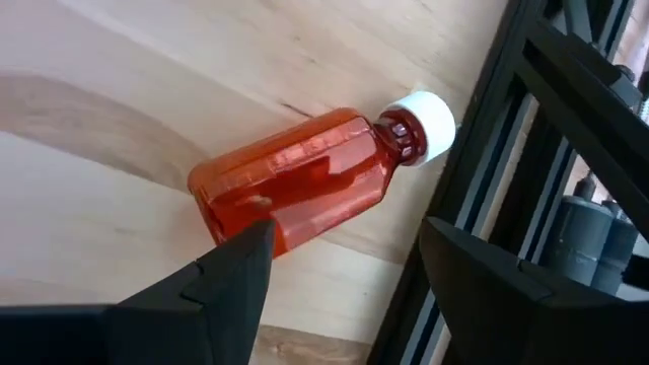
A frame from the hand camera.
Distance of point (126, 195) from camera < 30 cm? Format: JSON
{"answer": true}
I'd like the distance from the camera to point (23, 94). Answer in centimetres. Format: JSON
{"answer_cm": 11}
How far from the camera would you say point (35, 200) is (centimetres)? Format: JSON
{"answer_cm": 11}
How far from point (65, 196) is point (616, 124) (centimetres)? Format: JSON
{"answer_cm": 21}
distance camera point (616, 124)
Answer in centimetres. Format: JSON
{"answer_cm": 13}
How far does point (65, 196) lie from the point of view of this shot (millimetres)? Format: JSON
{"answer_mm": 115}
